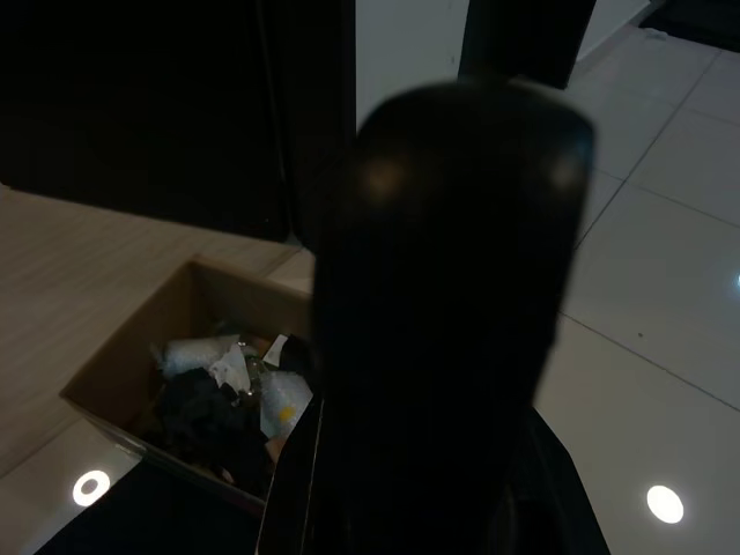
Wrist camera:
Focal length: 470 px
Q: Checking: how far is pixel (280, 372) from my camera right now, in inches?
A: 26.8 inches
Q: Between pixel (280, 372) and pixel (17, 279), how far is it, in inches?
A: 24.8 inches
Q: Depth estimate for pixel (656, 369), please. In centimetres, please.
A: 82.6 centimetres
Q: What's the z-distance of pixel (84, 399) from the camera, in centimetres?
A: 62.9 centimetres
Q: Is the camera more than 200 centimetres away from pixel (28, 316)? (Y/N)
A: N
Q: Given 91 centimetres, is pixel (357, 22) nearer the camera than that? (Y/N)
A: Y
